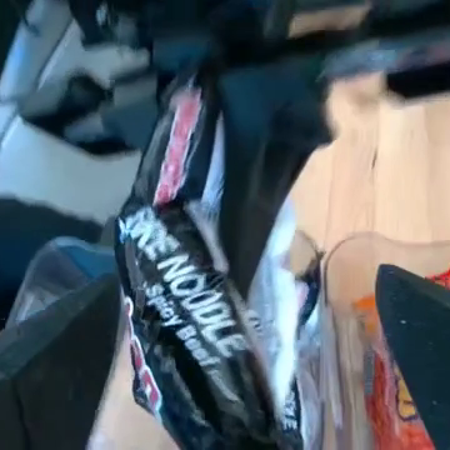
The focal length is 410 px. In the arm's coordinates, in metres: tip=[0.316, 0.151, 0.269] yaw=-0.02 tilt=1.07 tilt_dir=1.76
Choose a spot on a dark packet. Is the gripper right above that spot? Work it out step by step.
Dark packet: pixel (194, 311)
Spot straight below the gripper: (242, 296)
Gap right in the picture ≈ -0.014 m
Gap up in the picture ≈ -0.002 m
Picture right, in the arm's axes = (cos(yaw), sin(yaw)) = (cos(-0.02), sin(-0.02)) = (1.000, -0.020)
Picture up, in the arm's axes = (-sin(yaw), cos(yaw)) = (0.020, 1.000)
Move = gap right × picture right + gap up × picture up = -0.014 × (1.000, -0.020) + (-0.002) × (0.020, 1.000) = (-0.014, -0.002) m
Target = tip + move = (0.316, 0.151) + (-0.014, -0.002) = (0.302, 0.149) m
Length of the move = √((-0.014)² + (-0.002)²) = 0.014 m
Lined up (within 0.02 m)? 0.014 < 0.02, so yes
